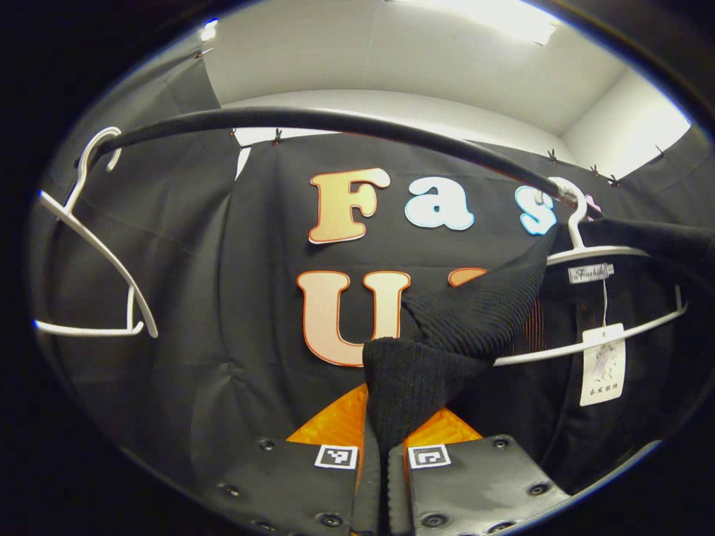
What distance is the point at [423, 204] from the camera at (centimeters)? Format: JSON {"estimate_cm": 74.6}
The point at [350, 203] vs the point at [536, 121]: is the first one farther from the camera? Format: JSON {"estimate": false}
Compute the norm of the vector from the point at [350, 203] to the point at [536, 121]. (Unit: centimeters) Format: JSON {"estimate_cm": 216.1}
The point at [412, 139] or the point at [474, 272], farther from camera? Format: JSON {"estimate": "point at [474, 272]"}
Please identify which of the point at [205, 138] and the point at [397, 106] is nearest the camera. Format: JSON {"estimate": "point at [205, 138]"}
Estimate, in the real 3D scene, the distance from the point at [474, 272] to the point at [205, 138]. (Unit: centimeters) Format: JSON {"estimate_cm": 104.2}
